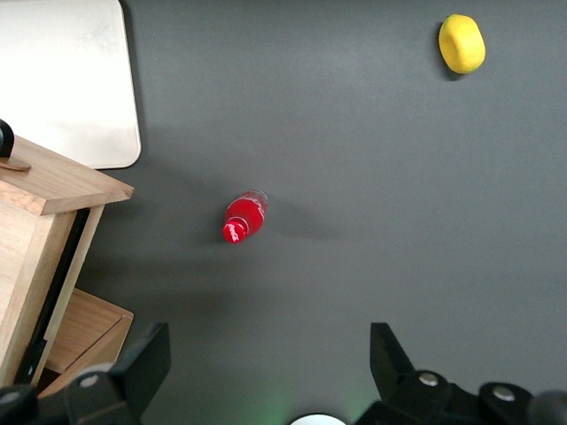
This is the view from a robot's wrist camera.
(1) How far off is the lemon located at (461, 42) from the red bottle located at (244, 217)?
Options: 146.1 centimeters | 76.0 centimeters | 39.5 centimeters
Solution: 39.5 centimeters
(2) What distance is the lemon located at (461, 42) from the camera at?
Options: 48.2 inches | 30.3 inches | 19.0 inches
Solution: 19.0 inches
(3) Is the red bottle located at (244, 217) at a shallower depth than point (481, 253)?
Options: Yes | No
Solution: Yes
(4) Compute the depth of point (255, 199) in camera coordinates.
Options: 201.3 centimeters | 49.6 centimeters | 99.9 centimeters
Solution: 49.6 centimeters
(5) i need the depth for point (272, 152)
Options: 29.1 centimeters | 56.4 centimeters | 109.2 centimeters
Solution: 56.4 centimeters
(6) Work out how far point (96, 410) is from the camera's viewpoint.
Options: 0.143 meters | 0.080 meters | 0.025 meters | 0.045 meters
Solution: 0.080 meters
